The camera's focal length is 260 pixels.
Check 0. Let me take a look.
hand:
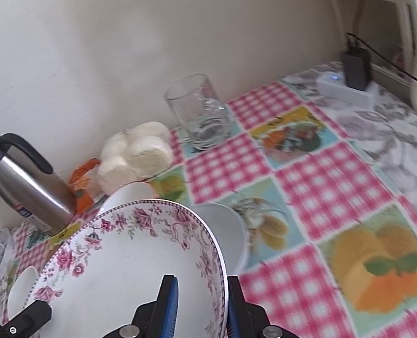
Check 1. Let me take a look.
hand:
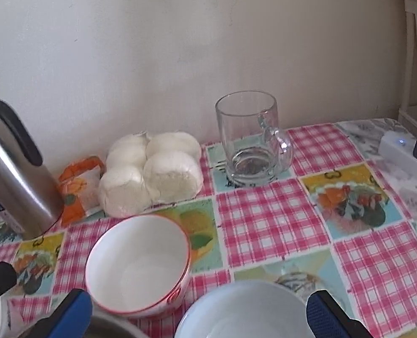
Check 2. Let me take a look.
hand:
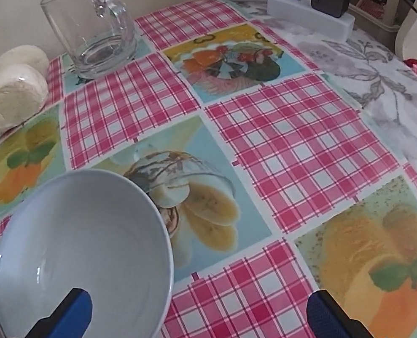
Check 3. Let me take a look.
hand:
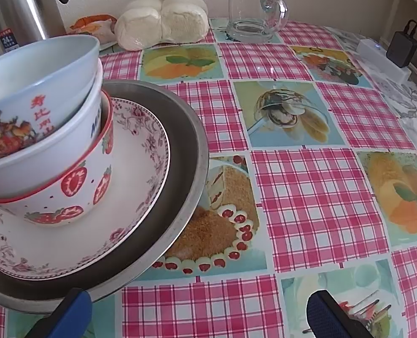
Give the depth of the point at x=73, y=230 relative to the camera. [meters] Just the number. 0.168
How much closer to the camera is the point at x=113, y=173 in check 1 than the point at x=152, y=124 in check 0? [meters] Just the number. 0.150
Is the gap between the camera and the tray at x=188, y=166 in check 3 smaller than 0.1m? no
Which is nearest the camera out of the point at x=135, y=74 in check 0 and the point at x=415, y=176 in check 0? point at x=415, y=176 in check 0
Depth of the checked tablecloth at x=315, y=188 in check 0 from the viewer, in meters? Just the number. 0.313
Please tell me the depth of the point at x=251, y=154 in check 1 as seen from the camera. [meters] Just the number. 0.337
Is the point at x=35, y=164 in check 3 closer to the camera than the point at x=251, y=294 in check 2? yes
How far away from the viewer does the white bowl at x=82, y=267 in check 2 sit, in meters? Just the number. 0.132
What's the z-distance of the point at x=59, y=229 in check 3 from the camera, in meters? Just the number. 0.169
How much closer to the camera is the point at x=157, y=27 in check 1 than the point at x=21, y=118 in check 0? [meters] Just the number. 0.120
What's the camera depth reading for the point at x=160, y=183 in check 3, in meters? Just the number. 0.168
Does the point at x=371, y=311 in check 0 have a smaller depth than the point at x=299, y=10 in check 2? yes
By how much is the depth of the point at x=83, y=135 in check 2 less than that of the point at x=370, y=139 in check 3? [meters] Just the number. 0.057
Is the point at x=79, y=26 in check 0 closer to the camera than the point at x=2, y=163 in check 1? no
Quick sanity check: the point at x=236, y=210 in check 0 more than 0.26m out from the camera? yes
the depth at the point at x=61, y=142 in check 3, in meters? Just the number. 0.110
